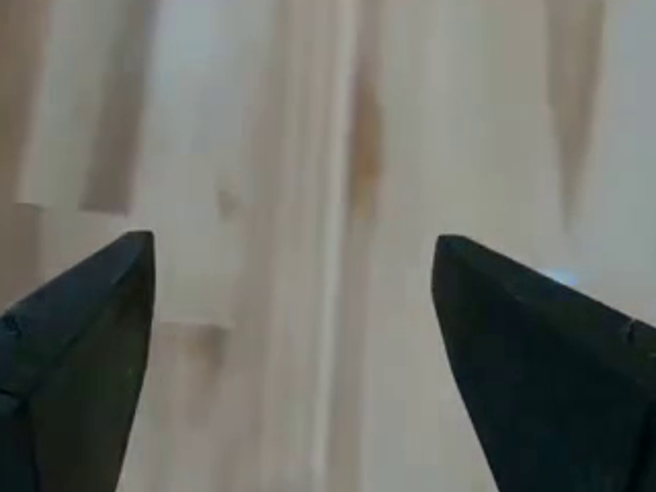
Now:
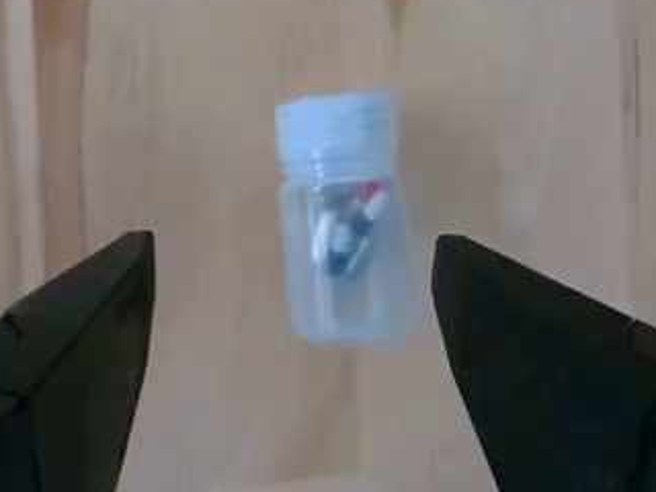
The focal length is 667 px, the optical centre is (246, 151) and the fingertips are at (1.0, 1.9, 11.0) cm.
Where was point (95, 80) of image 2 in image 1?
[379, 237]
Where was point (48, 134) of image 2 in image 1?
[346, 270]
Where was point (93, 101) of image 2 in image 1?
[376, 251]
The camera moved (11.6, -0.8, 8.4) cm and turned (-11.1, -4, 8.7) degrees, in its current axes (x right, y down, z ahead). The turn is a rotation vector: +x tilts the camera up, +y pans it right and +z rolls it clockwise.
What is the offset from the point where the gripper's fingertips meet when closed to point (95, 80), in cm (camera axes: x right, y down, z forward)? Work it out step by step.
In image 1: (379, 237)
Lens distortion: small
Without the rotation = (379, 237) rotated by (11.1, 4, -8.7) degrees = (429, 83)
Parallax in x = 429 − 95 = 334 px
Pixels from centre = 429 − 246 = 183 px
Depth = (focal length × move right − pixels from centre × move ahead) ÷ parallax = (667 × 11.6 − 183 × 8.4) ÷ 334 = (7737.2 − 1537.2) ÷ 334 = 6200 ÷ 334 = 18.6 cm
Right of the camera = (x − centre x) × depth ÷ focal length = (95 − 246) × 18.6 ÷ 667 = -4.2 cm
Down from the camera = (y − centre y) × depth ÷ focal length = (80 − 151) × 18.6 ÷ 667 = -2.0 cm
Offset = (right, down, depth) − fingertips = (-4.2, -2.0, 18.6) − (1.0, 1.9, 11.0) = (-5.2, -3.9, 7.6) cm
Would closing now pinch that exact spot? no
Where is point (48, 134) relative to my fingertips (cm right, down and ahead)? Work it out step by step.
In image 1: (346, 270)
Lens distortion: small
Without the rotation = (346, 270) rotated by (11.1, 4, -8.7) degrees = (400, 121)
Parallax in x = 400 − 48 = 352 px
Pixels from centre = 400 − 246 = 154 px
Depth = (focal length × move right − pixels from centre × move ahead) ÷ parallax = (667 × 11.6 − 154 × 8.4) ÷ 352 = (7737.2 − 1293.6) ÷ 352 = 6443.6 ÷ 352 = 18.3 cm
Right of the camera = (x − centre x) × depth ÷ focal length = (48 − 246) × 18.3 ÷ 667 = -5.4 cm
Down from the camera = (y − centre y) × depth ÷ focal length = (134 − 151) × 18.3 ÷ 667 = -0.5 cm
Offset = (right, down, depth) − fingertips = (-5.4, -0.5, 18.3) − (1.0, 1.9, 11.0) = (-6.4, -2.4, 7.3) cm
Would closing now pinch that exact spot? no
